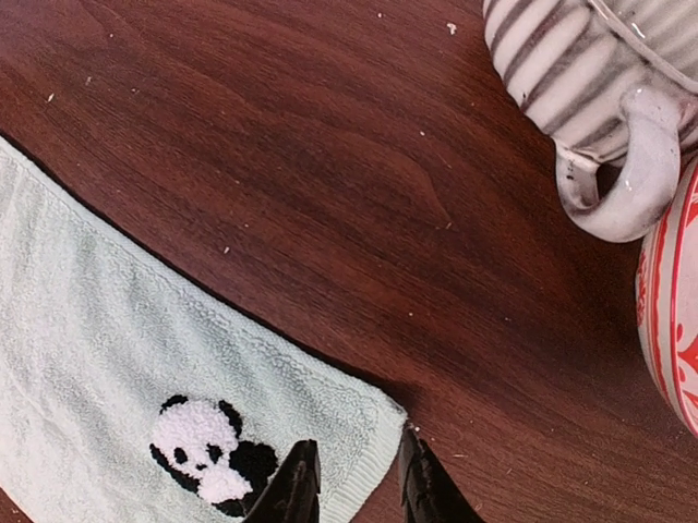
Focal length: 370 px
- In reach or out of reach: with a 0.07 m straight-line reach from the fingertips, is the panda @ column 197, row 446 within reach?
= no
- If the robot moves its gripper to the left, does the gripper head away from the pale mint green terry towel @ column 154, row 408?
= no
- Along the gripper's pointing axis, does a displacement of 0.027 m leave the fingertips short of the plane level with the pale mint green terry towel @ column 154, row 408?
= yes
